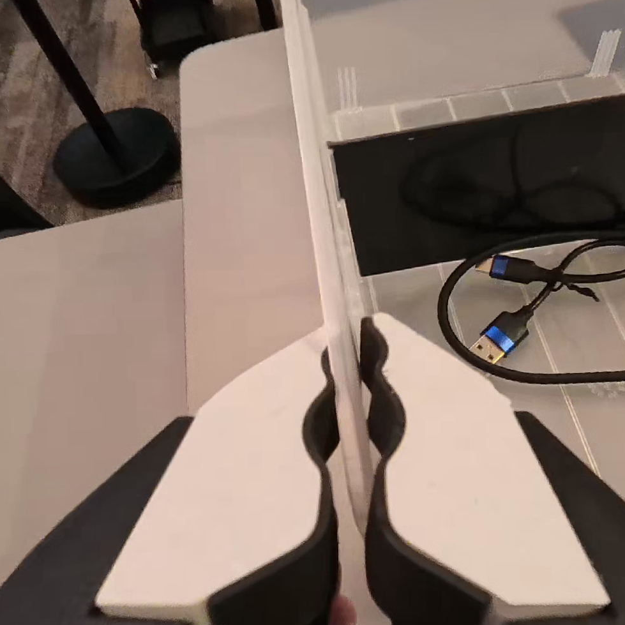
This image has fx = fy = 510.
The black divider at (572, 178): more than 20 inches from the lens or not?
nope
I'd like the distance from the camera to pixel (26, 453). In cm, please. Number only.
38.4
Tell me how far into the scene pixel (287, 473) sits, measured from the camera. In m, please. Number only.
0.079
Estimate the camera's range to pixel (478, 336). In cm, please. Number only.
22.5
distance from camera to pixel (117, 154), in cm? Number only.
163.8
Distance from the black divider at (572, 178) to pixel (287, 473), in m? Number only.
0.186
